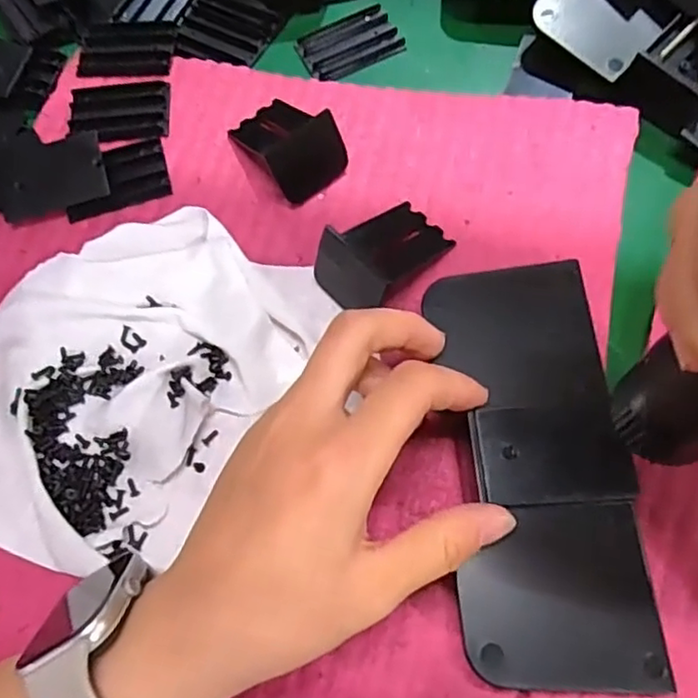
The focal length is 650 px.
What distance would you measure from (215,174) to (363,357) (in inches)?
6.12

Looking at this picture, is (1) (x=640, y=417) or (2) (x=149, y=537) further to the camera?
(2) (x=149, y=537)

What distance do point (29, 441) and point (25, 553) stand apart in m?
0.05

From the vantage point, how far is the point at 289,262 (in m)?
0.31

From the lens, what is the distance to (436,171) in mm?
325

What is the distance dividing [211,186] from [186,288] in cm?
6.2

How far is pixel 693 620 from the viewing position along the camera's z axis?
24.9 centimetres

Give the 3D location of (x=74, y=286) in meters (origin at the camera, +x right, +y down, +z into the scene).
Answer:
(-0.131, -0.030, 0.305)

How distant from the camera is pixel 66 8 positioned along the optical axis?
14.57 inches

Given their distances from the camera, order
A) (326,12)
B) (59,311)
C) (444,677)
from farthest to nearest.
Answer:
1. (326,12)
2. (59,311)
3. (444,677)

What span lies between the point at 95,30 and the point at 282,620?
0.34 meters

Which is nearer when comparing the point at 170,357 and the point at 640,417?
the point at 640,417

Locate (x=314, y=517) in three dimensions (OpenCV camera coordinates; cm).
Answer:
(-1.1, 5.2, 20.1)

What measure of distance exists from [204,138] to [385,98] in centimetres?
9.8

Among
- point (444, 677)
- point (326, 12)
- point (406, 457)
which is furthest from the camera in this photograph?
point (326, 12)

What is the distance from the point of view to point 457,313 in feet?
0.92

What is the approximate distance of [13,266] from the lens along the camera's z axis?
0.32m

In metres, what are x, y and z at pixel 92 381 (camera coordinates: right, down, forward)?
(-0.117, 0.015, 0.294)

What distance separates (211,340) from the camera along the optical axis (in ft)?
0.95

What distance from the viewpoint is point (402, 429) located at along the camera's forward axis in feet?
0.71

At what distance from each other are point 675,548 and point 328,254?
7.23 inches

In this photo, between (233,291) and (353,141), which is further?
(353,141)

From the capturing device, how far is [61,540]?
0.27 m
